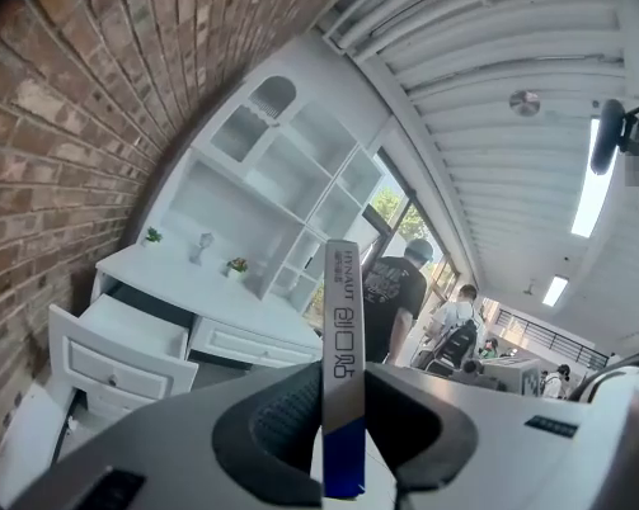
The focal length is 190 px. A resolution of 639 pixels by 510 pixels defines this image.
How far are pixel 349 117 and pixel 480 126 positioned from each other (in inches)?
49.48

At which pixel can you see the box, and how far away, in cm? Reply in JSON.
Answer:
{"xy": [343, 355], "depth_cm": 9.1}

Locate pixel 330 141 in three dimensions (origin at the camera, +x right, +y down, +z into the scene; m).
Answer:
(0.068, -0.807, 1.264)

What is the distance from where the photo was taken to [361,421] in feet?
0.250

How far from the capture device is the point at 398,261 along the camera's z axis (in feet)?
3.567

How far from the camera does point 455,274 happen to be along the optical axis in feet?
11.912

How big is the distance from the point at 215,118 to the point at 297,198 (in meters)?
0.696

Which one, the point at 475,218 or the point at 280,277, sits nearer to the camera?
the point at 280,277

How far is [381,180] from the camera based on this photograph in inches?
50.52

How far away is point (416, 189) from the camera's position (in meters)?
2.293

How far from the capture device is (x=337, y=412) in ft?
0.262

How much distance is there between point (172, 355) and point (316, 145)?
1434 mm

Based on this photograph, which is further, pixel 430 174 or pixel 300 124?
pixel 430 174

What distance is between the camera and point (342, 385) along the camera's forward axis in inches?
3.39

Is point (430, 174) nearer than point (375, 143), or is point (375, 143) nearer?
point (375, 143)

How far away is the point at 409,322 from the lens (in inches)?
38.05

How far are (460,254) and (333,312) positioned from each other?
3.847m

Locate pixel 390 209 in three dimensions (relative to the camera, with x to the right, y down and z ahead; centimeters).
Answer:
(87.1, -57.2, 225.8)
